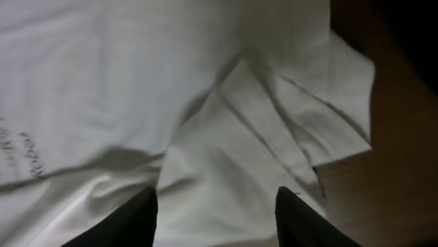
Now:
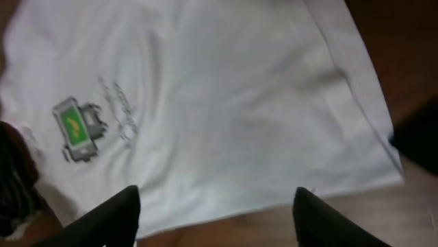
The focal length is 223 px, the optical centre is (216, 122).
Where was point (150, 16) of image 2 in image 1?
[86, 38]
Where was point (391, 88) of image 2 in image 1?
[392, 220]
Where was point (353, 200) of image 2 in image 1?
out of view
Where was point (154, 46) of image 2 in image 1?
[89, 83]
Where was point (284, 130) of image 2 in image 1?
[260, 232]
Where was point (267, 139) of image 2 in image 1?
[237, 237]
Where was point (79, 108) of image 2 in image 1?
out of view
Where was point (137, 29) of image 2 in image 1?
[62, 50]
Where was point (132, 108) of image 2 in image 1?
[45, 155]
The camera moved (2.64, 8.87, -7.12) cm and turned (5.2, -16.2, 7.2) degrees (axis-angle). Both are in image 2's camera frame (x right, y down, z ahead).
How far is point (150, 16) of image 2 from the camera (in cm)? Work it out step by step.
Same point in image 1: (86, 38)
Lens distortion: small
Without the rotation = (86, 38) rotated by (-5.2, 16.2, -7.2) degrees = (155, 79)
Disparity in y = 79 − 16 = 63 px
Pixels from centre = 79 − 122 = -43 px
Depth = (focal length × move down − pixels from centre × move ahead) ÷ disparity = (223 × 8.87 − (-43) × (-7.12)) ÷ 63 = (1978.01 − 306.16) ÷ 63 = 1671.85 ÷ 63 = 26.5 cm
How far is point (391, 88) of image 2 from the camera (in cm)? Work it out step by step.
Same point in image 1: (392, 220)
Lens distortion: small
Without the rotation = (392, 220) rotated by (-5.2, 16.2, -7.2) degrees = (564, 250)
Disparity in x = 564 − 391 = 173 px
Pixels from centre = 564 − 216 = 348 px
Depth = (focal length × move right − pixels from centre × move ahead) ÷ disparity = (223 × 2.64 − 348 × (-7.12)) ÷ 173 = (588.72 − (-2477.76)) ÷ 173 = 3066.48 ÷ 173 = 17.7 cm
